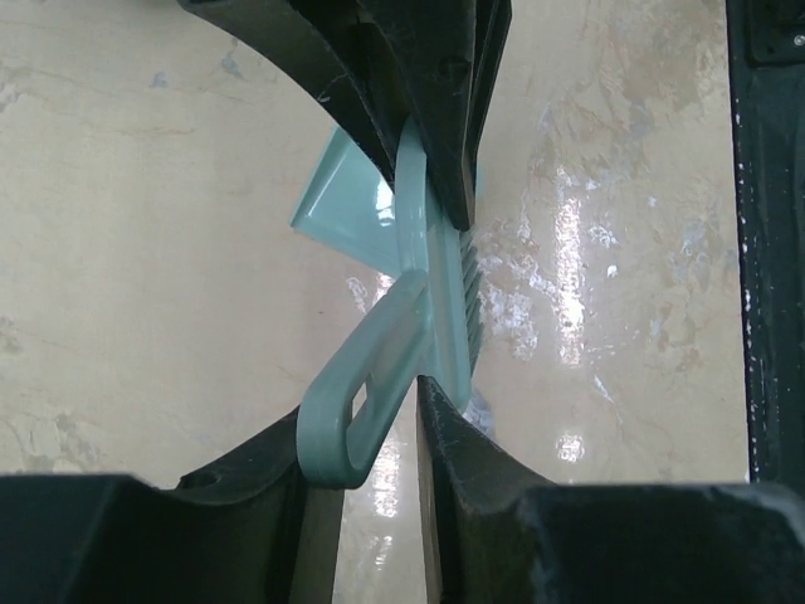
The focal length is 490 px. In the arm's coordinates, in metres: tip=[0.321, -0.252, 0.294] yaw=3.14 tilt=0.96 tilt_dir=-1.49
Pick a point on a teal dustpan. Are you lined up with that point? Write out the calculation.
Teal dustpan: pixel (420, 330)
Spot straight below the gripper: (383, 387)
Offset right in the picture ≈ 0.012 m
Offset up in the picture ≈ 0.017 m
Picture right, in the arm's axes = (cos(yaw), sin(yaw)) = (cos(3.14), sin(3.14)) = (-1.000, 0.002)
Picture up, in the arm's axes = (-sin(yaw), cos(yaw)) = (-0.002, -1.000)
Move = offset right * picture right + offset up * picture up = 0.012 * (-1.000, 0.002) + 0.017 * (-0.002, -1.000) = (-0.012, -0.017) m
Target = tip + move = (0.321, -0.252) + (-0.012, -0.017) = (0.309, -0.269) m
Length of the move = sqrt((-0.012)^2 + (-0.017)^2) = 0.021 m
Lined up (within 0.02 m)? 0.021 >= 0.02, so no
